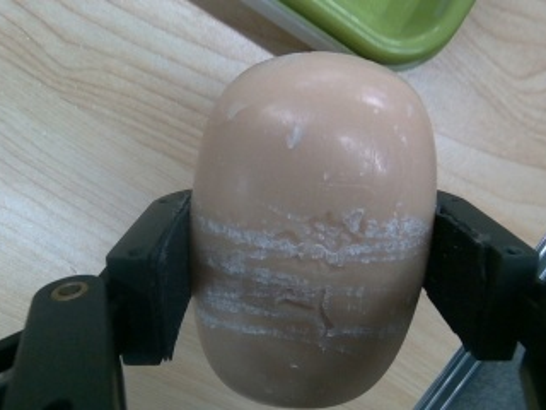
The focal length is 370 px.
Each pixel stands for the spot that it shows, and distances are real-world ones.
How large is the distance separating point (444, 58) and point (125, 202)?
0.447ft

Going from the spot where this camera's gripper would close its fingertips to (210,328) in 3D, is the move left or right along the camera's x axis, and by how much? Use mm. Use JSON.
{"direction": "left", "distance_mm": 26}

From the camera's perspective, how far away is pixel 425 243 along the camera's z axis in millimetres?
76

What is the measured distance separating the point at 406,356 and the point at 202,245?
137mm

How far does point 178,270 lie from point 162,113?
8.1 centimetres

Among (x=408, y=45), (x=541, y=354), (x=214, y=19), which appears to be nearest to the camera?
(x=541, y=354)

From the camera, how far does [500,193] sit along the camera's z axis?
15.5cm

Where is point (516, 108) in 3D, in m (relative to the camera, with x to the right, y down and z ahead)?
(0.099, -0.039, 0.147)

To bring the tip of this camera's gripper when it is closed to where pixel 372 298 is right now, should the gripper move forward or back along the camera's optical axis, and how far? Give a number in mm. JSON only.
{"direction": "back", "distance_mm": 39}

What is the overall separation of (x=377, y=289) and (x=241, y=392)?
0.132 ft

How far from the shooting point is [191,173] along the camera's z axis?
0.146 m

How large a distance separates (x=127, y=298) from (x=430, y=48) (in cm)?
10.5

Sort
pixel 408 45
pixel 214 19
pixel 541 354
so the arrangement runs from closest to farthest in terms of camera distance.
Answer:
1. pixel 541 354
2. pixel 408 45
3. pixel 214 19

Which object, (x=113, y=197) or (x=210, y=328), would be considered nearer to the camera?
(x=210, y=328)

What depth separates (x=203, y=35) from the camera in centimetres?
13.4

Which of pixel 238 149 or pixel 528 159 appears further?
pixel 528 159

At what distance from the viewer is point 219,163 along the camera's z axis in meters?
0.070

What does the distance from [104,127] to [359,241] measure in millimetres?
112

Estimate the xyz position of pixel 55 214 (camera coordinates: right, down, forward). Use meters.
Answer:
(-0.085, 0.004, 0.146)

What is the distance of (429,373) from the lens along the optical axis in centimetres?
17.4

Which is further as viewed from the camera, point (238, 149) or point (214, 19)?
point (214, 19)

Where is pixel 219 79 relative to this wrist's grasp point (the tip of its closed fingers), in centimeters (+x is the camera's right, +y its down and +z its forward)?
(-3.2, -5.5, 2.6)

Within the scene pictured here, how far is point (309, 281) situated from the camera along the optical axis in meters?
0.071

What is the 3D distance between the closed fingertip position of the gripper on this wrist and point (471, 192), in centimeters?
8.5

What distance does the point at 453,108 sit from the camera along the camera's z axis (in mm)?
145

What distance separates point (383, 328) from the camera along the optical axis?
76mm

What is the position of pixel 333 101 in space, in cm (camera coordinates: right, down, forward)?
(1.1, -1.8, 6.5)
